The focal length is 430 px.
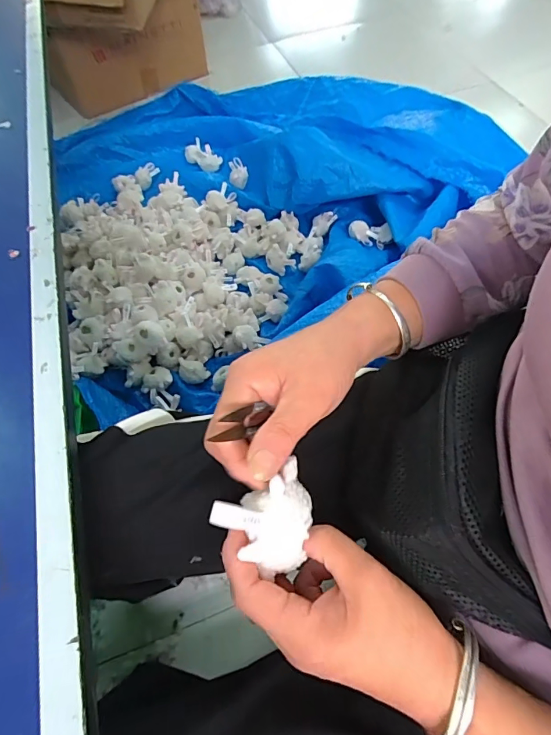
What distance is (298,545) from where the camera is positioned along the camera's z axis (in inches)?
10.42

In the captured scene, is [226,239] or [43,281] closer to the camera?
[43,281]

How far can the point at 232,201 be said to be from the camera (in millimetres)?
1103

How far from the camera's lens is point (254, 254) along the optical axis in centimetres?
104.8

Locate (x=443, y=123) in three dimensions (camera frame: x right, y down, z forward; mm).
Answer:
(433, -630, 1121)

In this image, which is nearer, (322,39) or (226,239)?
(226,239)

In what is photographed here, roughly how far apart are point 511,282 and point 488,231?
0.045 metres

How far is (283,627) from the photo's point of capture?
236 millimetres

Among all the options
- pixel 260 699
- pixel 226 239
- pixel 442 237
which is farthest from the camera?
pixel 226 239

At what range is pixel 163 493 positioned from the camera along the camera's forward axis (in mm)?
308

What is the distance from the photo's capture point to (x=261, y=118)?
1271 millimetres

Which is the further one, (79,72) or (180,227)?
(79,72)

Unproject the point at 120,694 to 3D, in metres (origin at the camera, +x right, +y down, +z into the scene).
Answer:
(-0.106, 0.225, 0.298)

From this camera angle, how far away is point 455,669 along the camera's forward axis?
22.8cm

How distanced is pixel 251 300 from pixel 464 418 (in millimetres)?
746

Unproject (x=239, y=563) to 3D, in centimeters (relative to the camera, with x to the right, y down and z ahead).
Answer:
(-2.1, 11.6, 25.6)

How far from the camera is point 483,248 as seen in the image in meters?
0.339

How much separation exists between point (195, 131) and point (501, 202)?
1.123 m

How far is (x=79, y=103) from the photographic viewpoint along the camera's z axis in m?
1.461

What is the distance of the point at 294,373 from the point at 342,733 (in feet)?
0.701

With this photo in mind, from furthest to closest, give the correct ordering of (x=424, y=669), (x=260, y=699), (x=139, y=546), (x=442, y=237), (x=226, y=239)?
(x=226, y=239) > (x=442, y=237) > (x=139, y=546) > (x=260, y=699) > (x=424, y=669)

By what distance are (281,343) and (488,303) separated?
17.5 cm

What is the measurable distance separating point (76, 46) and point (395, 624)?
1539 millimetres
